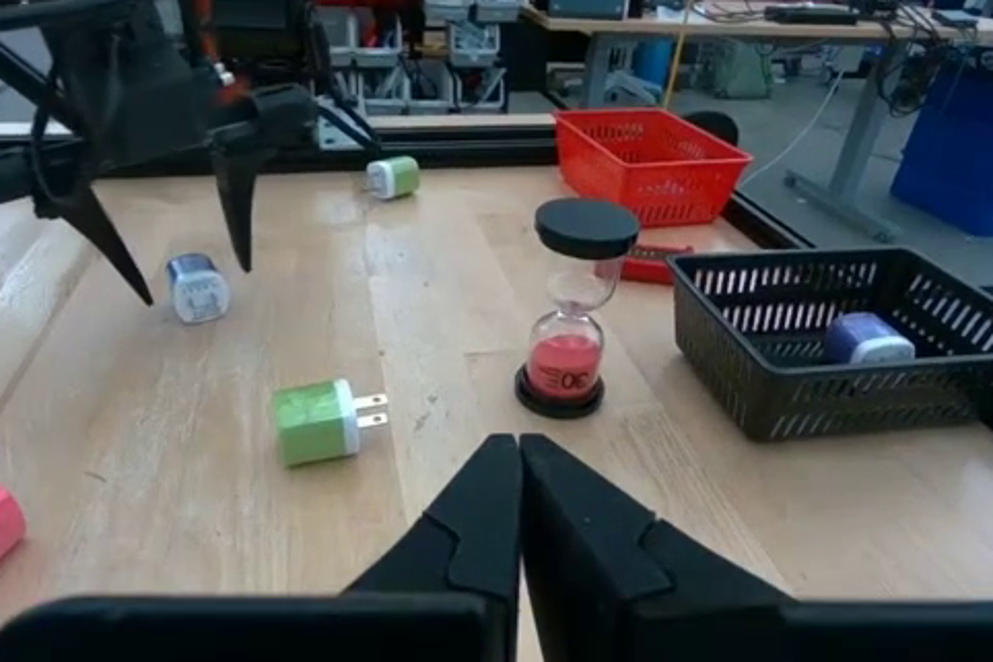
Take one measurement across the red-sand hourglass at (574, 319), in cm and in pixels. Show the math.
Real span ≈ 10.4 cm
Edges: (562, 418), (589, 201)
Apparent span = √((589 - 562)² + (418 - 201)²) = 219 px
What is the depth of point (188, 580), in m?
0.247
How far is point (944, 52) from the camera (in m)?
2.338
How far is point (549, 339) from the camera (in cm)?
32.6
